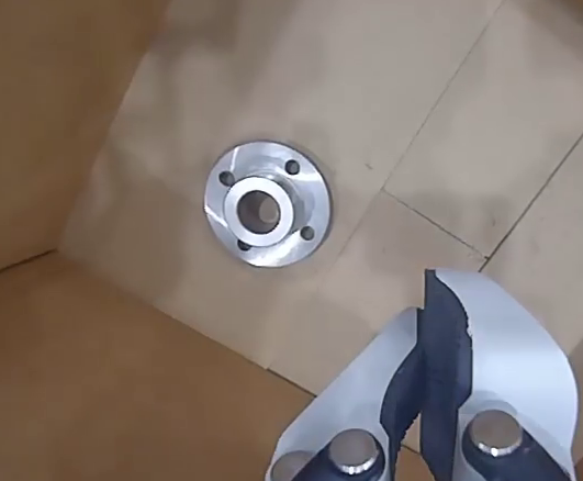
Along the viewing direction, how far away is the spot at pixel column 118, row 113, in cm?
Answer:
26.3cm.
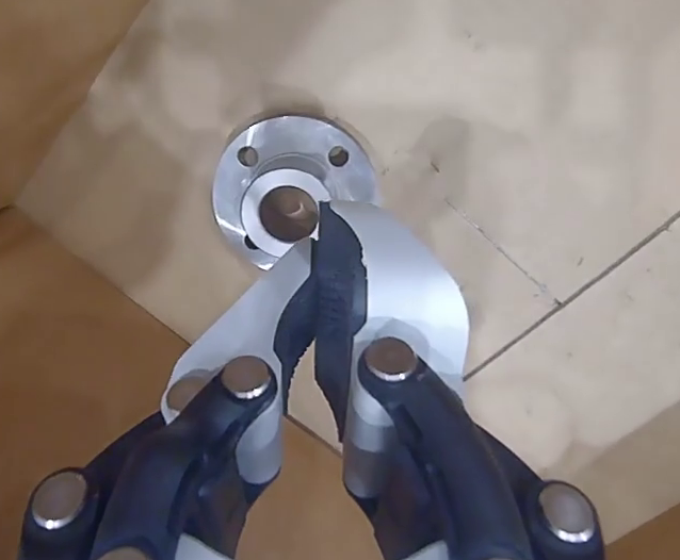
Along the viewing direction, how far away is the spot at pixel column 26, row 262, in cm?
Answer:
17.0cm.
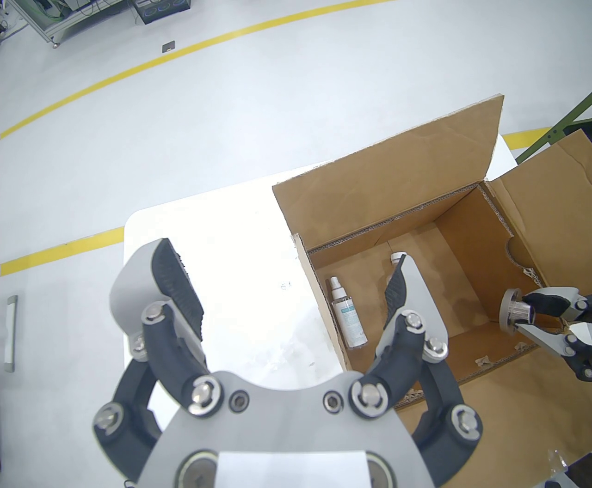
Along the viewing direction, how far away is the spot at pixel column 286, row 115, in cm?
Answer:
134.5cm.
